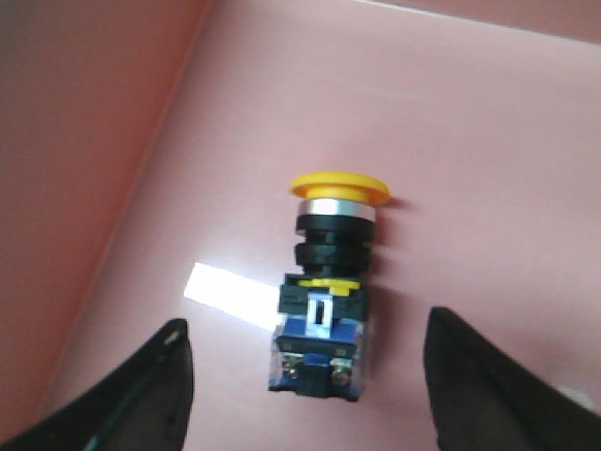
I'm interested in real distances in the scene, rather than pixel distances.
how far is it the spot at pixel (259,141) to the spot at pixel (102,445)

16.7 cm.

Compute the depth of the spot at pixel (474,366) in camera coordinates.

8.8 cm.

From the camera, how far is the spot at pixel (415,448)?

18.9 cm.

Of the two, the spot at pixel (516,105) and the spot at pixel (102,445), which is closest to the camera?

The spot at pixel (102,445).

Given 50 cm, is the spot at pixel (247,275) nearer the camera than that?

Yes.

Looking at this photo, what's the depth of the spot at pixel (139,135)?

21.8 cm.

